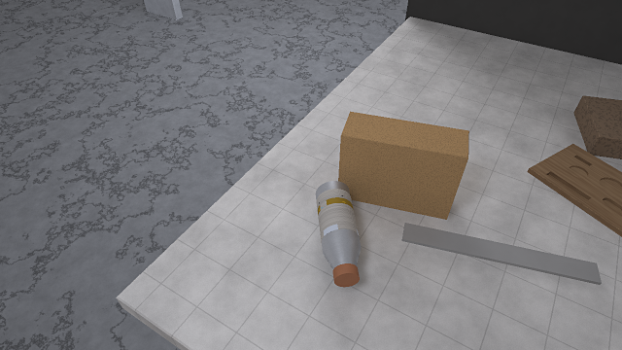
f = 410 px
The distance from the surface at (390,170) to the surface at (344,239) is 4.6 in.
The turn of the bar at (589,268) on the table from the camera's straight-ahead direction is 73°.
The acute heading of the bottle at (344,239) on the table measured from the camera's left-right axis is 85°.
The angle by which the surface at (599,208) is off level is 0°.
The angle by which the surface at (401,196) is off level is 90°.
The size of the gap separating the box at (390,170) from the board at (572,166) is 5.5 in.
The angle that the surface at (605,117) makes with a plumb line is 90°.
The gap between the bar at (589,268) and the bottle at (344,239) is 2.5 in.
